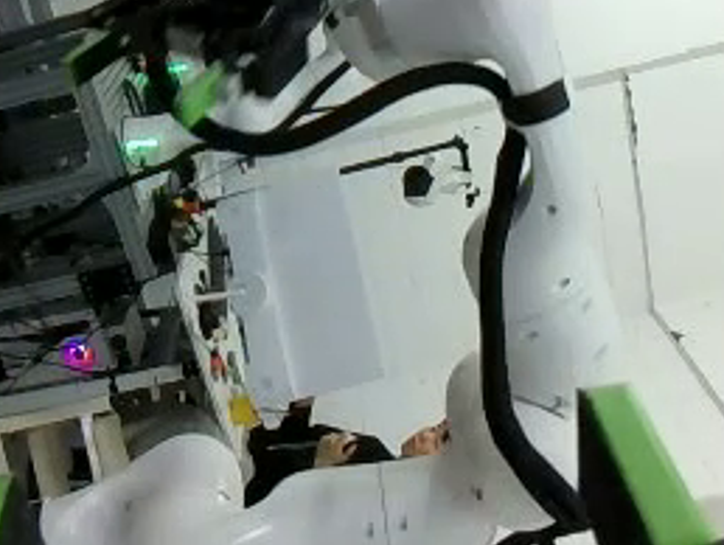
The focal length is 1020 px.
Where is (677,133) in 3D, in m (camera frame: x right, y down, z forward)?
(1.559, -0.654, 4.832)

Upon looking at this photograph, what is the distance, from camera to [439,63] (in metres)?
0.755

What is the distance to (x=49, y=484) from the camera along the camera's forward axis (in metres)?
3.088

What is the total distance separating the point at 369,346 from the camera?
283.8 cm

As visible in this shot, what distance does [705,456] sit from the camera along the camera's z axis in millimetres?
4140

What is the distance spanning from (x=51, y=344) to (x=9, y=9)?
144.1 cm

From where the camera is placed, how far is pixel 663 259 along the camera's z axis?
5.105m

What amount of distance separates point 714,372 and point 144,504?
4.173 m

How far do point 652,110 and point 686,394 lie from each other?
4.445 feet

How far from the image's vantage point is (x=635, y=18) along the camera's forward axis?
4.558 meters

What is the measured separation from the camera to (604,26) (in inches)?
179.57

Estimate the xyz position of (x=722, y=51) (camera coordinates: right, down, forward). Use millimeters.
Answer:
(1760, -1026, 4658)

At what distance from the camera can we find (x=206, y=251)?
2.796 meters

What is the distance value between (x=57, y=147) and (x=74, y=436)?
3.362 feet

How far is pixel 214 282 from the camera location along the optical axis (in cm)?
280.1

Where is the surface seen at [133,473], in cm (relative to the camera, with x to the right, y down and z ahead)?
(-22.3, 20.2, 98.4)
